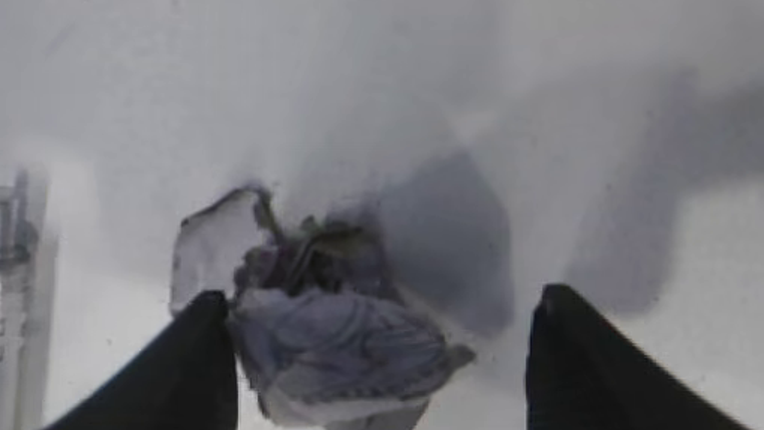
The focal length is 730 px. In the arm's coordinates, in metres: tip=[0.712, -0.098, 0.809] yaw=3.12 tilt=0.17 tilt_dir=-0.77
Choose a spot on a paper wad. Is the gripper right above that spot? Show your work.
Paper wad: at (330, 339)
Going straight down, the gripper lands at: (376, 308)
Error right in the image ≈ -0.005 m
Error up in the image ≈ 0.004 m
Image right, in the arm's axes = (cos(yaw), sin(yaw)) = (cos(3.12), sin(3.12)) = (-1.000, 0.022)
Image up, in the arm's axes = (-sin(yaw), cos(yaw)) = (-0.022, -1.000)
Move = error right × image right + error up × image up = -0.005 × (-1.000, 0.022) + 0.004 × (-0.022, -1.000) = (0.005, -0.004) m
New position = tip + move = (0.712, -0.098) + (0.005, -0.004) = (0.717, -0.102) m
Distance to move = √(0.005² + (-0.004)²) = 0.006 m
Lined up (within 0.02 m)? 0.006 < 0.02, so yes
